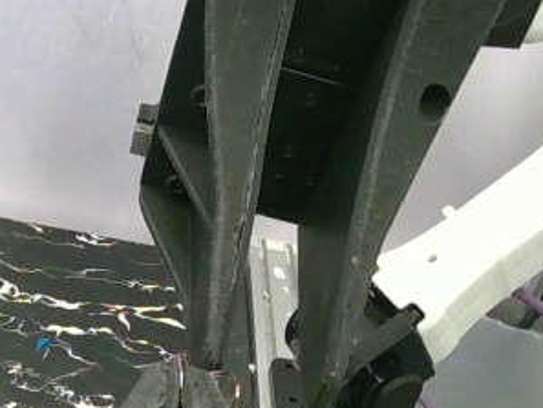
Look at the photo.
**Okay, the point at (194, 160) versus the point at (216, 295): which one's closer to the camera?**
That would be the point at (216, 295).

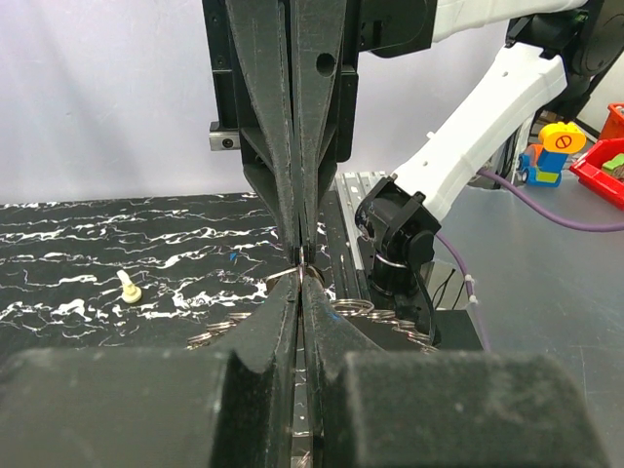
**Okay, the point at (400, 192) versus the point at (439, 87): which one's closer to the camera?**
That would be the point at (400, 192).

